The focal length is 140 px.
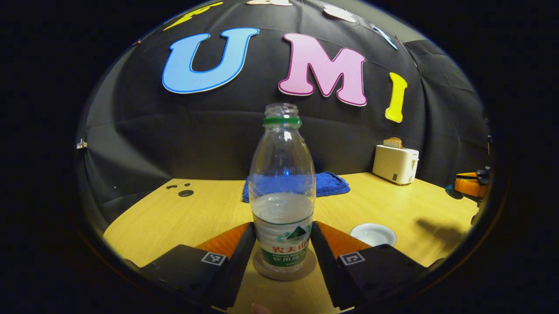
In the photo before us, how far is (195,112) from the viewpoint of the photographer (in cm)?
35.8

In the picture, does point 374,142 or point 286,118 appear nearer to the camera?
point 286,118

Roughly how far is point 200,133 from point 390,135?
0.825 m

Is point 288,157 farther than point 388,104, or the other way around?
point 388,104

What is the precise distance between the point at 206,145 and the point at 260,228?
1.303 feet

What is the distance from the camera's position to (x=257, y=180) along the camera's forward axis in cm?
10.4

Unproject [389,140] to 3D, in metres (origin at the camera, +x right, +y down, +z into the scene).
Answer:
(0.521, -0.101, 0.502)

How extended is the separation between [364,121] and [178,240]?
702 mm

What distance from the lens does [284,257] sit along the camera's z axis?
104 millimetres

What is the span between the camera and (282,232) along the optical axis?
9.9 cm

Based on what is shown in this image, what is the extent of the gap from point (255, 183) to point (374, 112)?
625 mm

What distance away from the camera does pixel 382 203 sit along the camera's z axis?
0.290m

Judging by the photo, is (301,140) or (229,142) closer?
(301,140)

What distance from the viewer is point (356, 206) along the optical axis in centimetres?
29.8

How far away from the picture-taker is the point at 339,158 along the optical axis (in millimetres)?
515

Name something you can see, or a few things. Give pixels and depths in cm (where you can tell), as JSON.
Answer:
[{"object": "blue towel", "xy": [332, 183]}, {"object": "white teacup", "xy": [373, 234]}, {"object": "white toaster", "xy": [395, 163], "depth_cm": 43.7}, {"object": "water bottle", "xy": [283, 192]}, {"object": "round coaster", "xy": [284, 276]}]

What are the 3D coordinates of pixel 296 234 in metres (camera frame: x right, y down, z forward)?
(0.014, 0.073, 0.102)

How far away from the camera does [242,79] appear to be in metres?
0.346
